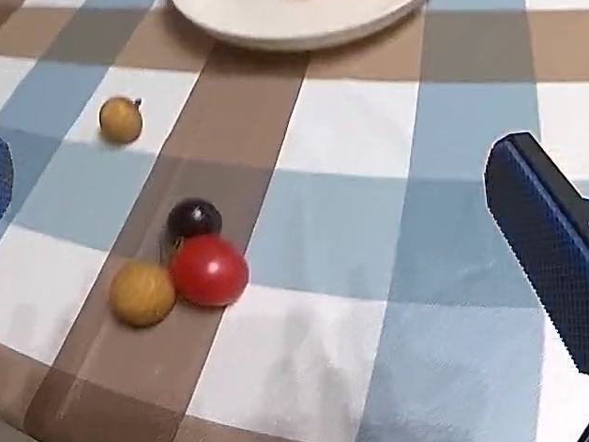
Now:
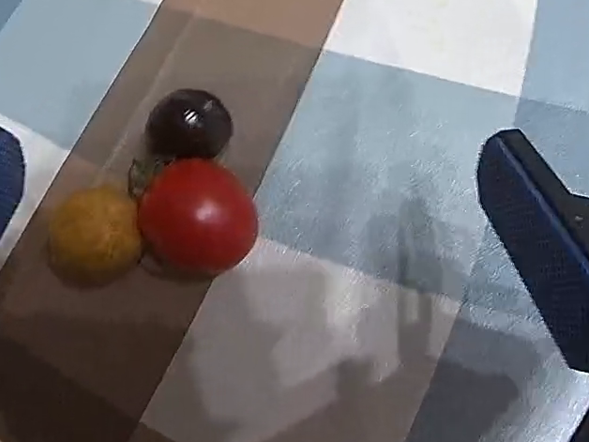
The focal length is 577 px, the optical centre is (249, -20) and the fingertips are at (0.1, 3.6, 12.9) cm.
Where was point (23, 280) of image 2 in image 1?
[89, 336]
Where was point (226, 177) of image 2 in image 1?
[225, 245]
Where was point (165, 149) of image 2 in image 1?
[182, 233]
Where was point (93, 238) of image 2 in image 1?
[141, 295]
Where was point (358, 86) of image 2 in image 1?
[301, 187]
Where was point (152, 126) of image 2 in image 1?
[169, 222]
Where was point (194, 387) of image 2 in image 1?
[222, 381]
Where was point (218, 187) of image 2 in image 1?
[220, 250]
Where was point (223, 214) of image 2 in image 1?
[226, 267]
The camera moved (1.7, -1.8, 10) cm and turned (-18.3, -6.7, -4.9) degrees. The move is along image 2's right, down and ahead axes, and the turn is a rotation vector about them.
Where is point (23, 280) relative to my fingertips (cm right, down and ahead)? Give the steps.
Match in image 1: (89, 336)
Lens distortion: too large to triangulate
Depth ≈ 15.3 cm
Right of the camera ≈ -7.1 cm
Down from the camera ≈ 9.4 cm
Offset = (right, down, depth) − fingertips = (-7.1, 9.4, 15.3) − (0.1, 3.6, 12.9) = (-7.2, 5.8, 2.4) cm
Between the fingers? no
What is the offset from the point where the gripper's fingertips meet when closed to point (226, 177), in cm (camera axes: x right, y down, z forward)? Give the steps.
Match in image 1: (225, 245)
Lens distortion: too large to triangulate
Depth ≈ 14.2 cm
Right of the camera ≈ -0.6 cm
Down from the camera ≈ 5.1 cm
Offset = (right, down, depth) − fingertips = (-0.6, 5.1, 14.2) − (0.1, 3.6, 12.9) = (-0.7, 1.5, 1.3) cm
Between the fingers? maybe
